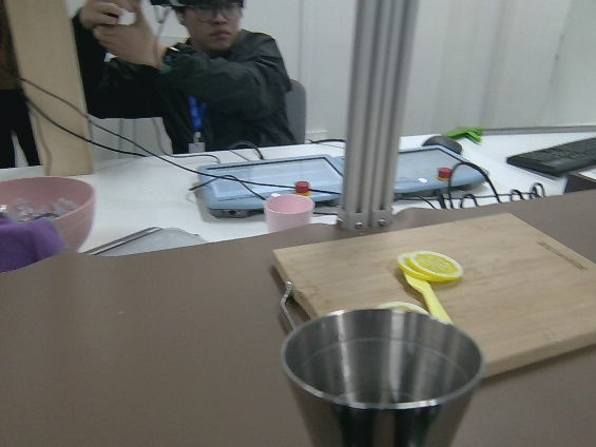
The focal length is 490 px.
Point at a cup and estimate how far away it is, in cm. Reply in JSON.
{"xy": [289, 210], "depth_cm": 78.1}
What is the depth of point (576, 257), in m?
0.553
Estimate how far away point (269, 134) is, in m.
1.330
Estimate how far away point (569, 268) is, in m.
0.530
